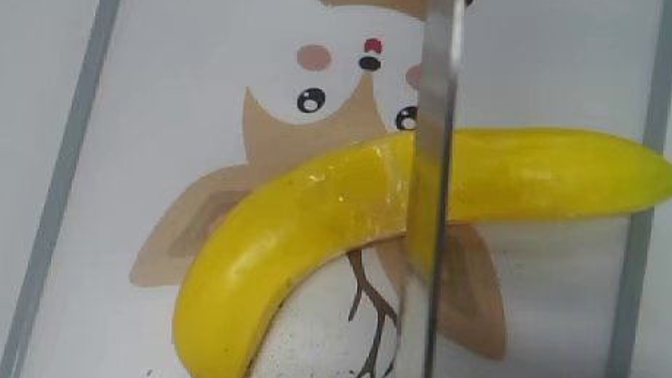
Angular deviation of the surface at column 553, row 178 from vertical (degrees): 74 degrees
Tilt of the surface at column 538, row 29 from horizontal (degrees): 1 degree
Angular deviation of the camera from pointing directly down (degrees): 13 degrees
